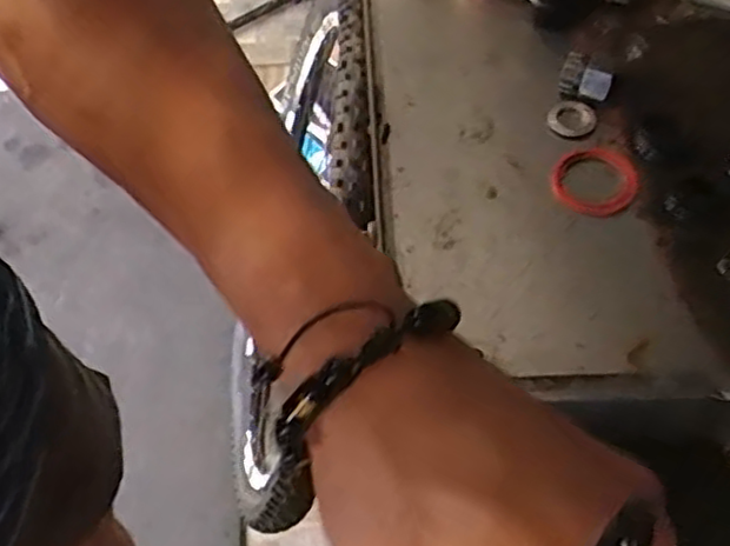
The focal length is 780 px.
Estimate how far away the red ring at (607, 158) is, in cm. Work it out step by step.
Endpoints: (549, 182), (640, 182)
Real size ≈ 5.0 cm
Apparent size = 640 - 549 = 91 px
Distance = focal length · real size / apparent size = 780 · 5.0 / 91 = 42.9 cm
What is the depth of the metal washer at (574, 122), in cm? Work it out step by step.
Endpoints: (545, 120), (597, 120)
Real size ≈ 3.0 cm
Apparent size = 597 - 545 = 52 px
Distance = focal length · real size / apparent size = 780 · 3.0 / 52 = 45.0 cm
